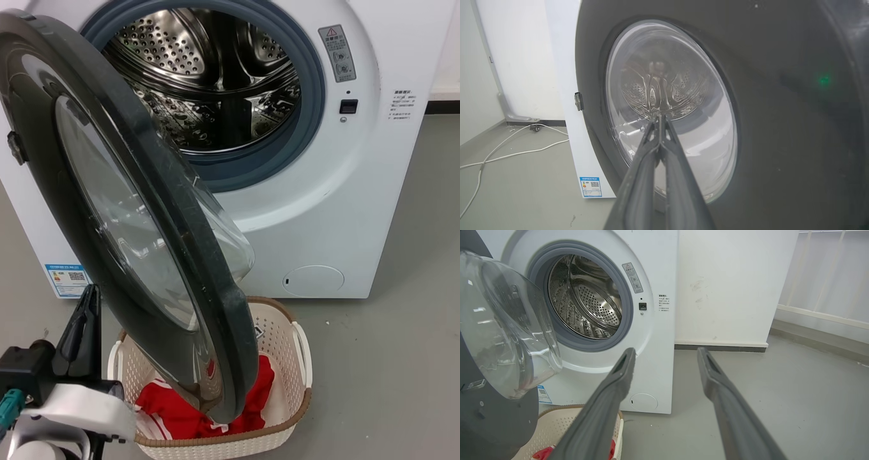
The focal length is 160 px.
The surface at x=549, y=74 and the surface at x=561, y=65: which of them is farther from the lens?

The surface at x=549, y=74.

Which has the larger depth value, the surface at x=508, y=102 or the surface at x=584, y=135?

The surface at x=508, y=102.

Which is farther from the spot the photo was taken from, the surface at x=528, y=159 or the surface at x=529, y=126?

The surface at x=529, y=126.

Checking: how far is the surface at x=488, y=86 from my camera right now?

~86.6 centimetres.

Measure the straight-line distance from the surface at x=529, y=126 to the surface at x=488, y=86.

~33.0 centimetres.

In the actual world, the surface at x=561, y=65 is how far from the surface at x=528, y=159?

~72.6 centimetres.

